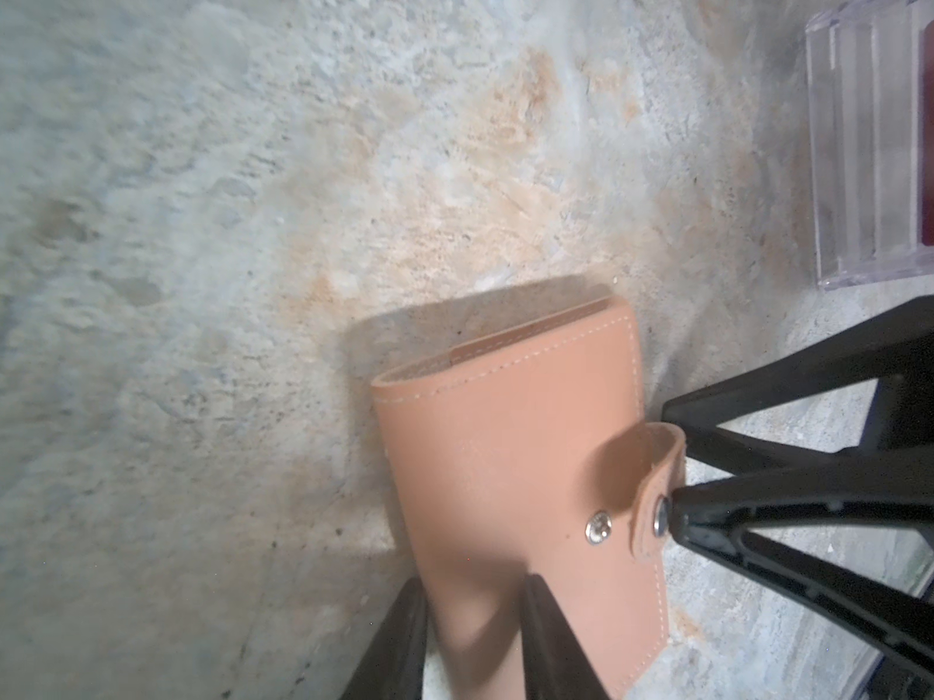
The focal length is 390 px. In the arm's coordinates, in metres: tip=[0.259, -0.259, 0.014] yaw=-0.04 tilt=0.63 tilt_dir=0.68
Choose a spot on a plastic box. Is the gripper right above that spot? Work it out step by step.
Plastic box: pixel (865, 152)
Spot straight below the gripper: (470, 593)
Gap right in the image ≈ 0.193 m
Gap up in the image ≈ 0.132 m
Image right, in the arm's axes = (cos(yaw), sin(yaw)) = (cos(-0.04), sin(-0.04)) = (0.999, -0.040)
Image up, in the arm's axes = (-sin(yaw), cos(yaw)) = (0.040, 0.999)
Move = gap right * image right + gap up * image up = 0.193 * (0.999, -0.040) + 0.132 * (0.040, 0.999) = (0.198, 0.124) m
Goal = tip + move = (0.259, -0.259) + (0.198, 0.124) = (0.457, -0.135) m
Distance to move = sqrt(0.198^2 + 0.124^2) = 0.234 m
Lined up (within 0.02 m)? 0.234 >= 0.02, so no
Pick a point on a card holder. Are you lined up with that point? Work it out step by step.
Card holder: pixel (507, 436)
Spot straight below the gripper: (470, 593)
Gap right in the image ≈ 0.005 m
Gap up in the image ≈ 0.037 m
Image right, in the arm's axes = (cos(yaw), sin(yaw)) = (cos(-0.04), sin(-0.04)) = (0.999, -0.040)
Image up, in the arm's axes = (-sin(yaw), cos(yaw)) = (0.040, 0.999)
Move = gap right * image right + gap up * image up = 0.005 * (0.999, -0.040) + 0.037 * (0.040, 0.999) = (0.006, 0.037) m
Goal = tip + move = (0.259, -0.259) + (0.006, 0.037) = (0.265, -0.222) m
Distance to move = sqrt(0.006^2 + 0.037^2) = 0.037 m
Lined up (within 0.02 m)? 0.037 >= 0.02, so no
